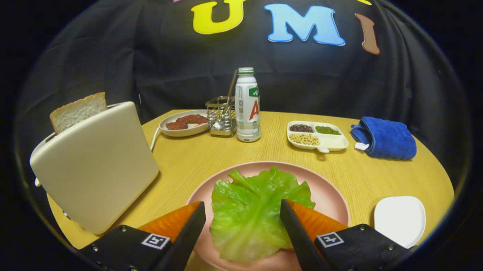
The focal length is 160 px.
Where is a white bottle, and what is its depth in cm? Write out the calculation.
Pixel: (247, 107)
Edges: (234, 105), (259, 103)
Apparent span = sqrt((259 - 234)**2 + (105 - 103)**2) = 25 px
Actual span ~ 5.8 cm
Depth = focal length * actual span / apparent span = 160 * 5.8 / 25 = 37.1 cm
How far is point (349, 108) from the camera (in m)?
0.628
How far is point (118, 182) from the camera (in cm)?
17.3
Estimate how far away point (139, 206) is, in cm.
20.2
